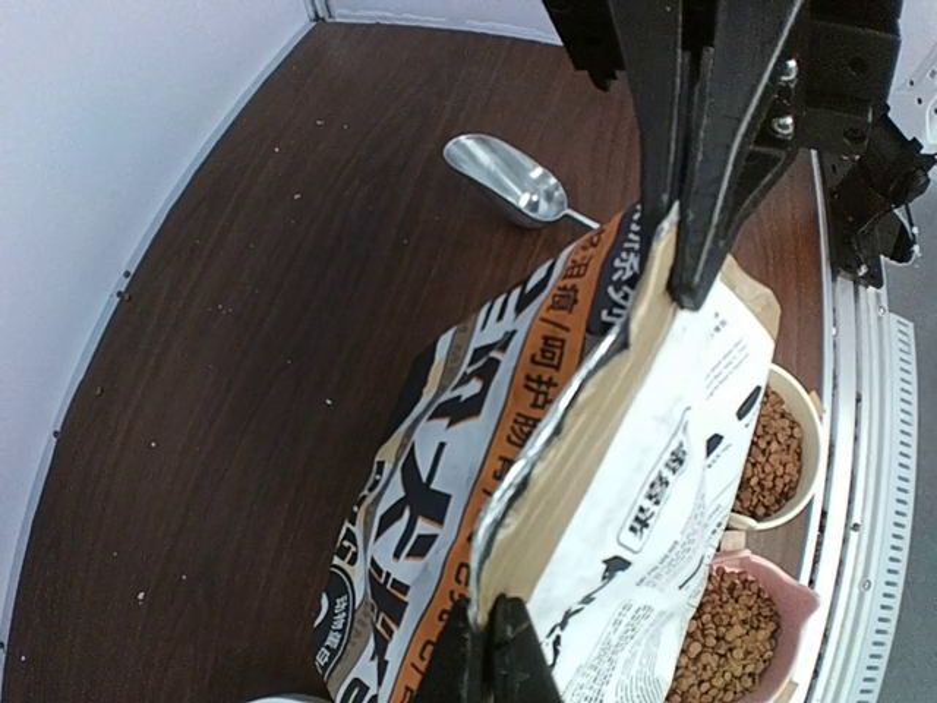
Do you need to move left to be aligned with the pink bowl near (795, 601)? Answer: No.
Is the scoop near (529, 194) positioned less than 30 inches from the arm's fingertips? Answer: Yes.
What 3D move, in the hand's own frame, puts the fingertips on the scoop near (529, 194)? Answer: 1.4 inches right, then 2.2 inches up, then 14.6 inches forward.
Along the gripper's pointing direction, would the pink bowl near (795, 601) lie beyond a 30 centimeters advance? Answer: No.
